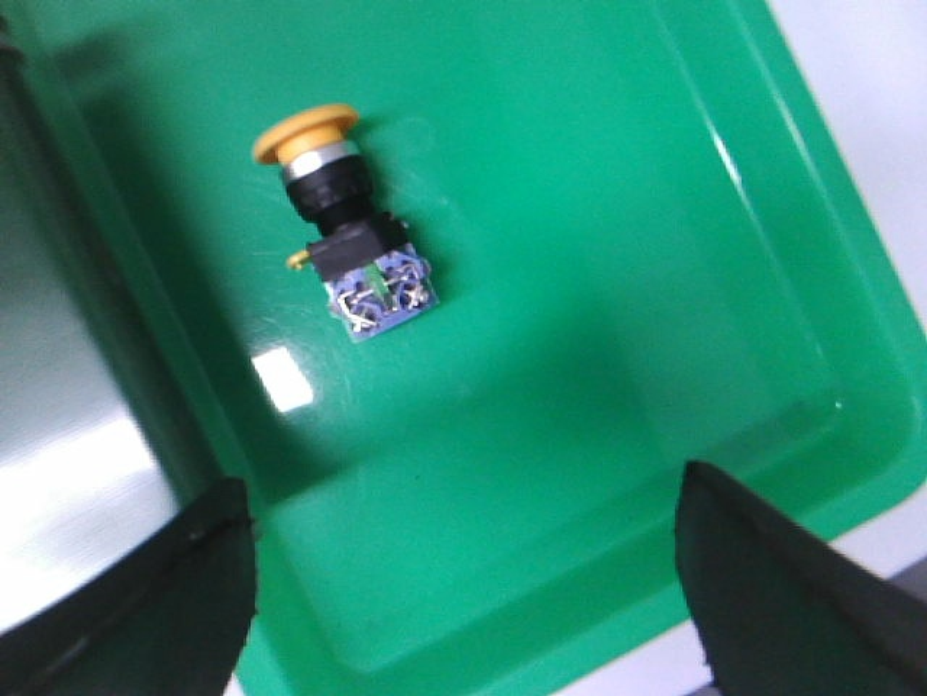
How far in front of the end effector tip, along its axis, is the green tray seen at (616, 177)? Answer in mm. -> I'd say 185 mm.
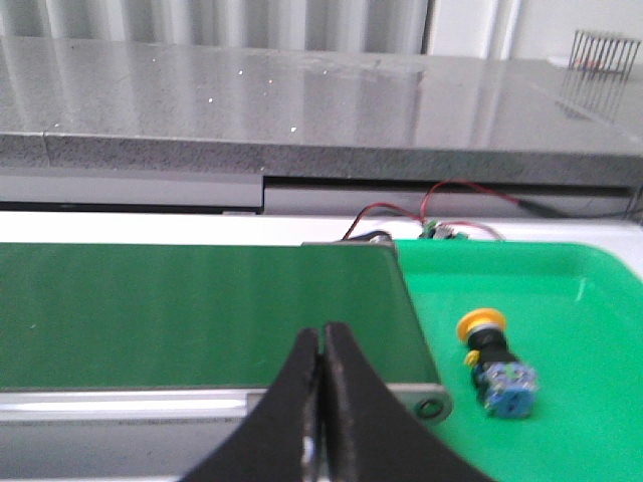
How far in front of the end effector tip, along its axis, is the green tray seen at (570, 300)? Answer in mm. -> I'd say 311 mm.
